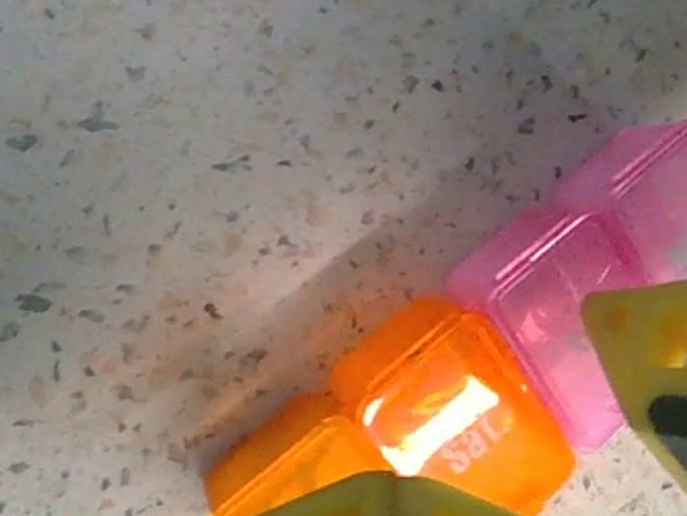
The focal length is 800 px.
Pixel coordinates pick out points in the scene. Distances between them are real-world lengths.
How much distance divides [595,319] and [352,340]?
1.80 inches

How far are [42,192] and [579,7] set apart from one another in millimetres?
109

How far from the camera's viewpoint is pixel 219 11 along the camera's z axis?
0.455 ft

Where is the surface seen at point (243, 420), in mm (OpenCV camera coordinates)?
(-18, 30, 149)

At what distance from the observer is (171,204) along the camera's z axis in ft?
0.46

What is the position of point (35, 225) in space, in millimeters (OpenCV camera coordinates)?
(-50, -6, 134)

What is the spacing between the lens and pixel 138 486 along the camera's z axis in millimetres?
144

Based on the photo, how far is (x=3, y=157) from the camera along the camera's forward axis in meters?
0.13

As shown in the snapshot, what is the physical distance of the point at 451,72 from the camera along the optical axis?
153mm

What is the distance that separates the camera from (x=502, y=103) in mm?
157

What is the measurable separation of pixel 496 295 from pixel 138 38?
75 millimetres

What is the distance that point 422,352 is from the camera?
13.6cm

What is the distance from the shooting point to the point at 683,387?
0.345 feet

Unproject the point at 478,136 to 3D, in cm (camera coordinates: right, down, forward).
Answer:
(2.7, -2.4, 15.6)

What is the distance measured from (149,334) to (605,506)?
0.349 ft

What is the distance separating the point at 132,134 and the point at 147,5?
0.86 inches

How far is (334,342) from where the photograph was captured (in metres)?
0.15
